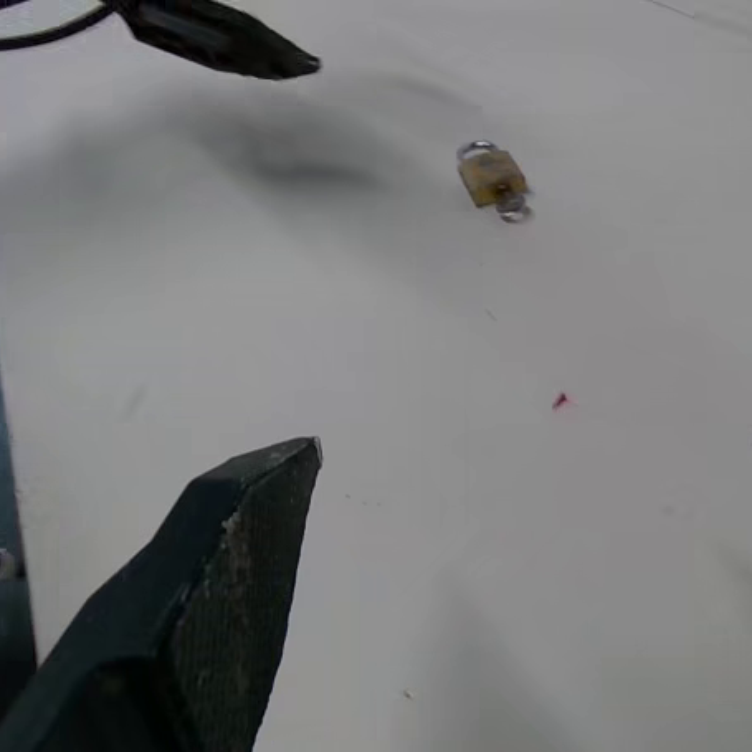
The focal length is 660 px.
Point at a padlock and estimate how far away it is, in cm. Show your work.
Location: (494, 176)
Edges: (468, 194), (520, 168)
Size in the image = sqrt((520 - 468)^2 + (194 - 168)^2) = 58 px
Physical size: about 2.5 cm
Depth = focal length * physical size / size in the image = 660 * 2.5 / 58 = 28.4 cm
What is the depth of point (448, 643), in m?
0.15
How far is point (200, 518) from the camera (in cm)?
7.0
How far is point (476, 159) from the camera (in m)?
0.28
